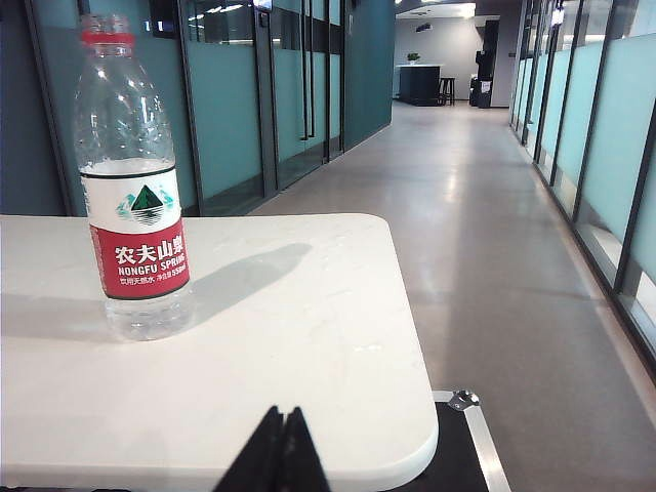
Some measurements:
est. distance pixel (54, 439) to pixel (274, 299) (centimetres) ... 20.7
est. distance pixel (166, 385) to pixel (72, 18) (centimetres) ... 237.4
est. distance pixel (195, 178) to pixel (12, 35) (centimetres) ... 151.7
lens-to-pixel (274, 299) distance (centimetres) ... 43.6
